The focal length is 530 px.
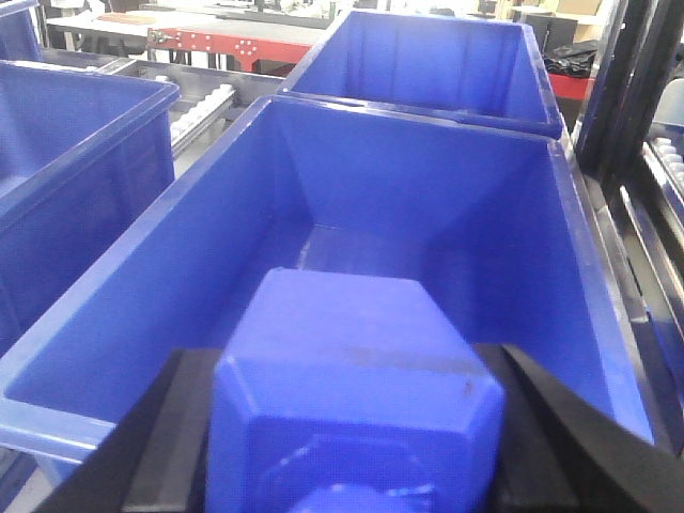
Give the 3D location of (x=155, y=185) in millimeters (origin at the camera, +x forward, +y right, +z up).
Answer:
(655, -229, 66)

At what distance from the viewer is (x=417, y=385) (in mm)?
71

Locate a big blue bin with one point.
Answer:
[449,203]

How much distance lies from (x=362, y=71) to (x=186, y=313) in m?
0.742

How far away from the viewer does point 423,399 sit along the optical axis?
0.228ft

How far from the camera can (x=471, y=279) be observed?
25.53 inches

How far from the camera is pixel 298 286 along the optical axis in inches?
4.15

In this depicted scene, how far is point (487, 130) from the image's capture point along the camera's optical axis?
24.01 inches

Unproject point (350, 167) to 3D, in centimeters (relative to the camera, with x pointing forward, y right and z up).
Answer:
(66.5, 1.1, 9.0)

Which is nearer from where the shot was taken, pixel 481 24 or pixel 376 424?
pixel 376 424

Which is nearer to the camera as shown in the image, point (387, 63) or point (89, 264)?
point (89, 264)

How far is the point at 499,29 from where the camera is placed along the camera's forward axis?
39.61 inches

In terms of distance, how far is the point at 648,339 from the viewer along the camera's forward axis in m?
0.612

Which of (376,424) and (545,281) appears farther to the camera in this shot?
(545,281)

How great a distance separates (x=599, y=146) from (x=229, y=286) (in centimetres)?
72.5

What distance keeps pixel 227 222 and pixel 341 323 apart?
0.476m

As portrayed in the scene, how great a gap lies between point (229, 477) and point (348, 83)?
3.490 feet

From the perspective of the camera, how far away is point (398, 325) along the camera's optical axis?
0.294ft

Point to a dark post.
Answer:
[620, 95]
